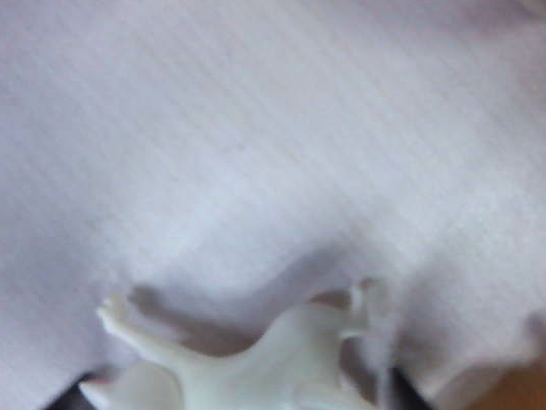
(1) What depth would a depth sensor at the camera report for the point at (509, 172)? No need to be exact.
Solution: That's 4 inches.
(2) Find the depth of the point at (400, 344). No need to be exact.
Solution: It's 4 inches away.
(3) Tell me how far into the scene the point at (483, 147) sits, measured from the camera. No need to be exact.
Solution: The point at (483, 147) sits about 3 inches away.
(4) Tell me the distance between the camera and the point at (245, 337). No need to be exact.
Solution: About 4 inches from the camera.
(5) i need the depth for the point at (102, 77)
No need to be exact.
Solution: Around 3 inches.
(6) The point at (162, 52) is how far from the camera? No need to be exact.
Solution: About 3 inches.
